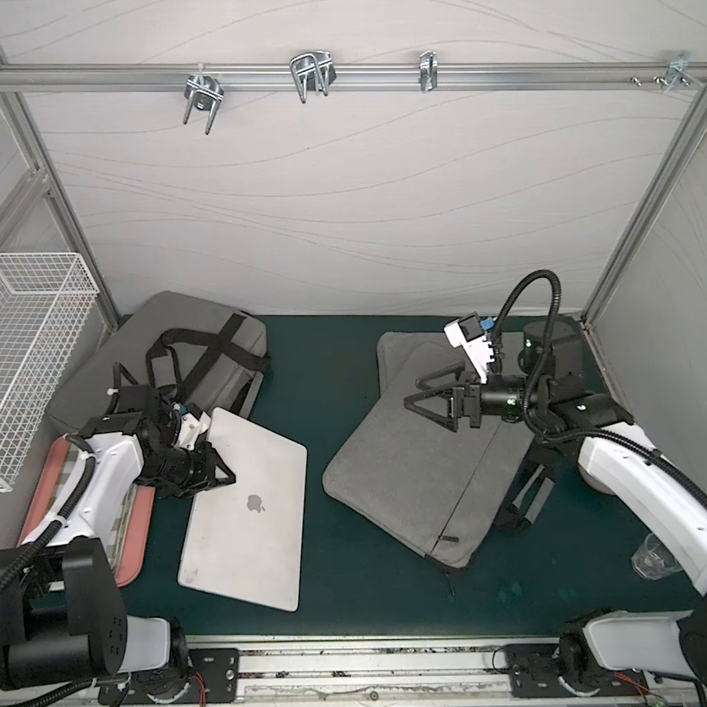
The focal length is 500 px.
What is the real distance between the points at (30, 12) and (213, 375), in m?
0.67
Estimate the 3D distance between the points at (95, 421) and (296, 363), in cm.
55.7
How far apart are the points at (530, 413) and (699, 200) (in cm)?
63.9
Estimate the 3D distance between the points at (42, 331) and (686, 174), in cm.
113.6
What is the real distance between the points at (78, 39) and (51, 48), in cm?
5.2
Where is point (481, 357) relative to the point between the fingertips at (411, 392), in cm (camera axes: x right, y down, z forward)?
8.6, -5.1, -5.8
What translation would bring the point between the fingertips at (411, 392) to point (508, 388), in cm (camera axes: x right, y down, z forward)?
12.0, -0.9, -6.8
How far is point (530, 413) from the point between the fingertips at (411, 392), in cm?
17.4
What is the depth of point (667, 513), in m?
0.48
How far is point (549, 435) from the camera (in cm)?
60.2
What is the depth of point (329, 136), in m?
0.92
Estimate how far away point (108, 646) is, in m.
0.43
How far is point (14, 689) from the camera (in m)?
0.42
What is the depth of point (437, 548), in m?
0.85
